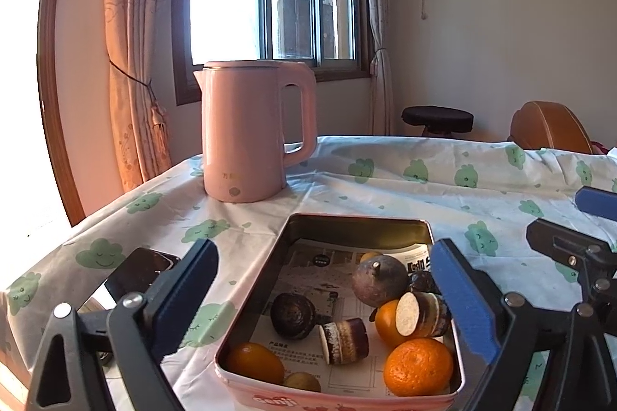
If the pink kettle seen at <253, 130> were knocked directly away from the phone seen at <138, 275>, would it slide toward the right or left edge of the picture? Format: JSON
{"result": "right"}

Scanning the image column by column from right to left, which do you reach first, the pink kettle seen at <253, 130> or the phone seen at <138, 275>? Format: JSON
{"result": "the pink kettle"}

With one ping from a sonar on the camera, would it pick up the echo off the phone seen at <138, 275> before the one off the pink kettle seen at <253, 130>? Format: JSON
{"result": "yes"}

